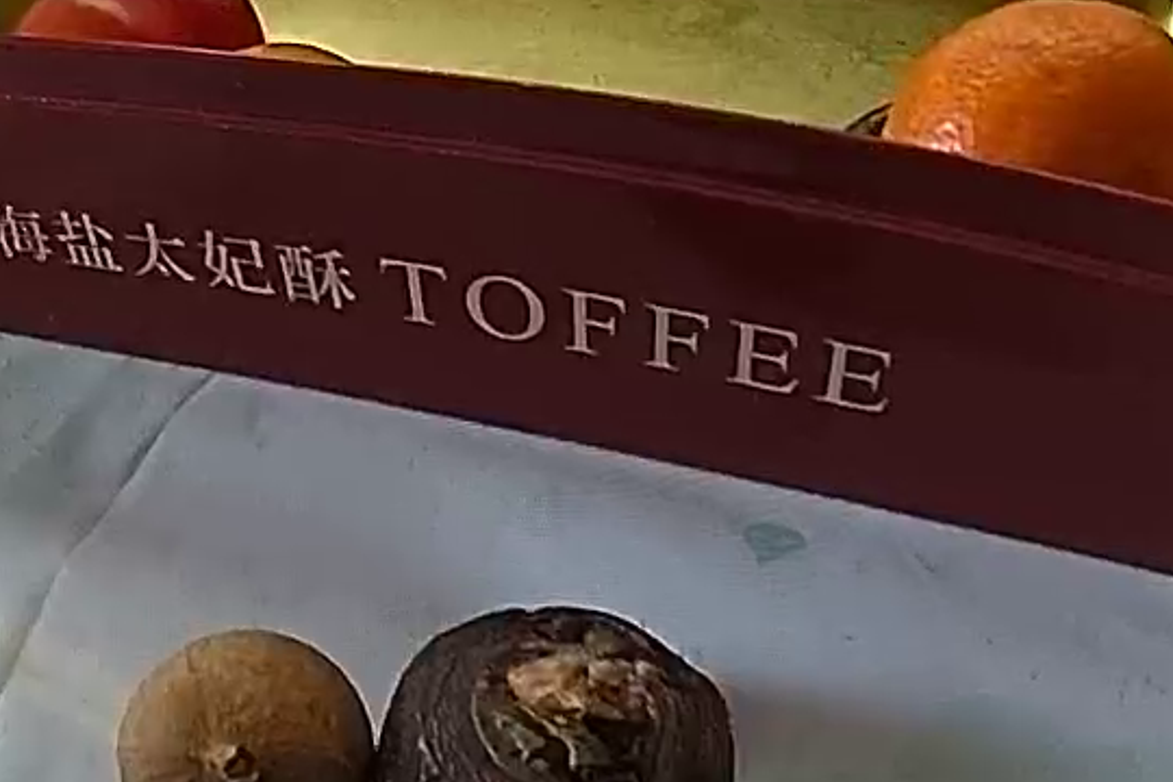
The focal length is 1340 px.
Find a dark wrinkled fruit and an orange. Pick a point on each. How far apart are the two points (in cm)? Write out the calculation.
Dark wrinkled fruit: pixel (555, 761), depth ≈ 12.0 cm
Orange: pixel (1037, 83), depth ≈ 12.8 cm
Difference across the image ≈ 8.4 cm
Depth difference = 12.8 − 12.0 = 0.8 cm
Distance = √(difference across the image² + depth difference²) = √(8.4² + 0.8²) = 8.4 cm
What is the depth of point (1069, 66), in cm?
12.7
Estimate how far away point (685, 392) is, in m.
0.158
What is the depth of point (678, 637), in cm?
15.1
